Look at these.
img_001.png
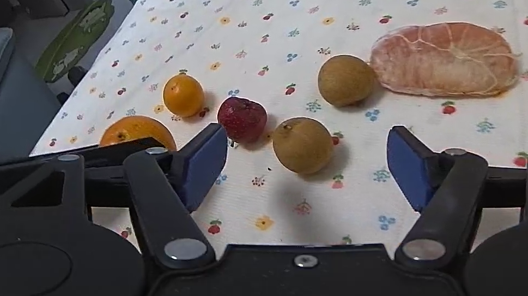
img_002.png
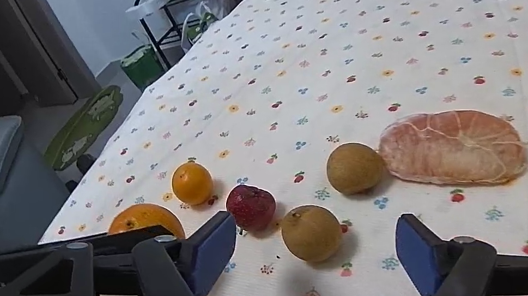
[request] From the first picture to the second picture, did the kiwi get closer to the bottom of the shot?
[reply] yes
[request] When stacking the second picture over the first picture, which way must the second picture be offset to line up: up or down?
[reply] up
